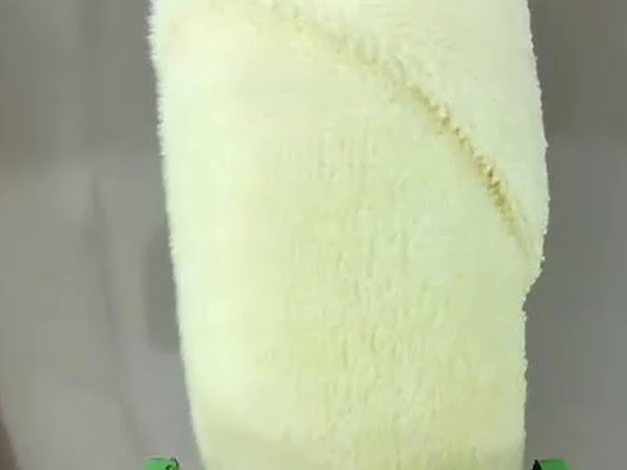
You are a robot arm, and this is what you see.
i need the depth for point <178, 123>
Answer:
Approx. 9.6 cm
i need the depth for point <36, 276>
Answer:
Approx. 16.3 cm
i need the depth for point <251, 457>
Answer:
Approx. 9.7 cm
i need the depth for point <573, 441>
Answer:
Approx. 16.1 cm
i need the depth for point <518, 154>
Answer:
Approx. 9.0 cm
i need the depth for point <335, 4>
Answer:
Approx. 8.3 cm
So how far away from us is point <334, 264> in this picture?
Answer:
Approx. 8.8 cm
